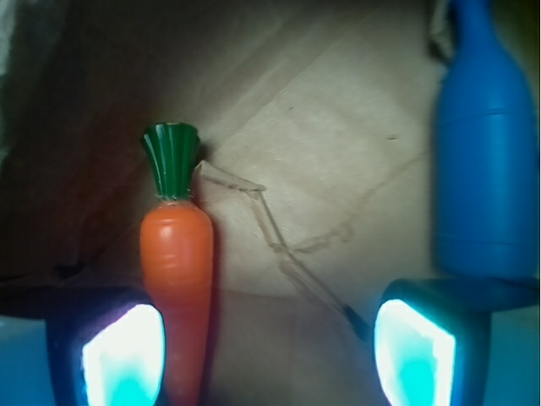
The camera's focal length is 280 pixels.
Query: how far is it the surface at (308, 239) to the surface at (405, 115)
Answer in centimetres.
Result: 6.8 centimetres
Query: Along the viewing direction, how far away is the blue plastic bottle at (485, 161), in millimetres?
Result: 87 millimetres
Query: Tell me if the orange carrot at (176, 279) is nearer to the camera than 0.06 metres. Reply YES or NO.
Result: NO
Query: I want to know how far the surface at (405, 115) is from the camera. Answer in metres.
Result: 0.116 metres
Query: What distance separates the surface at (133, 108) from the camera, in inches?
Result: 4.7 inches
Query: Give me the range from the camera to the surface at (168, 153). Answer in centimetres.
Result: 11.0 centimetres
